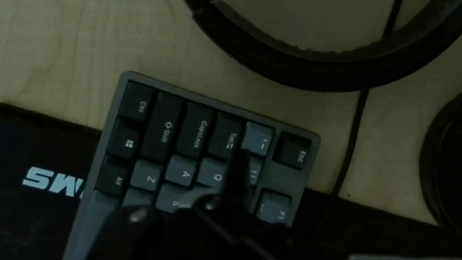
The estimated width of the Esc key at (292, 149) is 2 cm.
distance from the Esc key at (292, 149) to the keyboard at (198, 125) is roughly 6 cm
